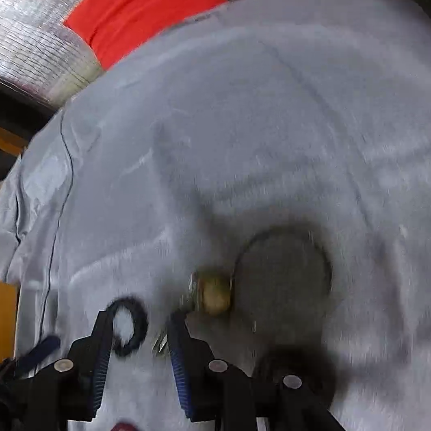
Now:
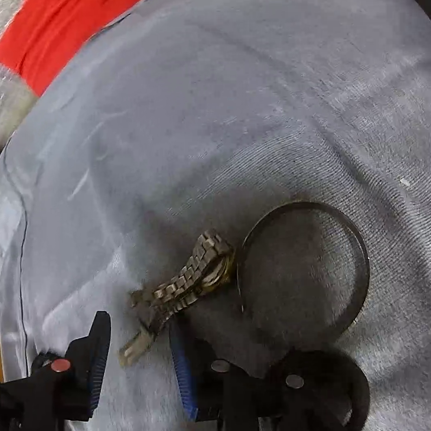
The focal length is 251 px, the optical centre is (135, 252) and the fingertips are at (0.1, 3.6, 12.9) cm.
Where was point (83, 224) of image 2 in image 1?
[137, 198]
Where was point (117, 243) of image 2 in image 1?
[167, 221]
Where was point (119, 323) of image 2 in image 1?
[154, 294]
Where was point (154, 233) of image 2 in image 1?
[204, 222]
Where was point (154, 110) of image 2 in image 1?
[220, 119]
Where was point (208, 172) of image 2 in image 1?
[257, 184]
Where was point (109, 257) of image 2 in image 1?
[157, 232]
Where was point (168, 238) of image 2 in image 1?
[214, 228]
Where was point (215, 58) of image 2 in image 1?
[280, 88]
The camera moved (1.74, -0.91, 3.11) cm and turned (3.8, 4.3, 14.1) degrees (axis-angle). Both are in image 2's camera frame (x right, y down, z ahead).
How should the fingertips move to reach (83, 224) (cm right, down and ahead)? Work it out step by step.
Match in image 1: (137, 198)
Lens distortion: small
Without the rotation = (137, 198) rotated by (-3.8, -4.3, -14.1) degrees = (107, 218)
Parallax in x = 107 - 83 = 24 px
Pixels from centre = 107 - 135 = -28 px
Depth = (focal length * move right - pixels from centre * move ahead) / parallax = (251 * 1.74 - (-28) * 3.11) / 24 = (436.74 - (-87.08)) / 24 = 523.82 / 24 = 21.8 cm
Right of the camera = (x - centre x) * depth / focal length = (83 - 135) * 21.8 / 251 = -4.5 cm
Down from the camera = (y - centre y) * depth / focal length = (224 - 252) * 21.8 / 251 = -2.4 cm
Offset = (right, down, depth) - fingertips = (-4.5, -2.4, 21.8) - (0.1, 3.6, 12.9) = (-4.6, -6.0, 8.9) cm
If I closed now, would that point be between the fingertips? no
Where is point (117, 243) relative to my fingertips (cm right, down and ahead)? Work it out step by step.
Match in image 1: (167, 221)
Lens distortion: small
Without the rotation = (167, 221) rotated by (-3.8, -4.3, -14.1) degrees = (142, 233)
Parallax in x = 142 - 117 = 25 px
Pixels from centre = 142 - 135 = 7 px
Depth = (focal length * move right - pixels from centre * move ahead) / parallax = (251 * 1.74 - 7 * 3.11) / 25 = (436.74 - 21.77) / 25 = 414.97 / 25 = 16.6 cm
Right of the camera = (x - centre x) * depth / focal length = (117 - 135) * 16.6 / 251 = -1.2 cm
Down from the camera = (y - centre y) * depth / focal length = (243 - 252) * 16.6 / 251 = -0.6 cm
Offset = (right, down, depth) - fingertips = (-1.2, -0.6, 16.6) - (0.1, 3.6, 12.9) = (-1.3, -4.2, 3.7) cm
If I closed now, would that point be between the fingertips? no
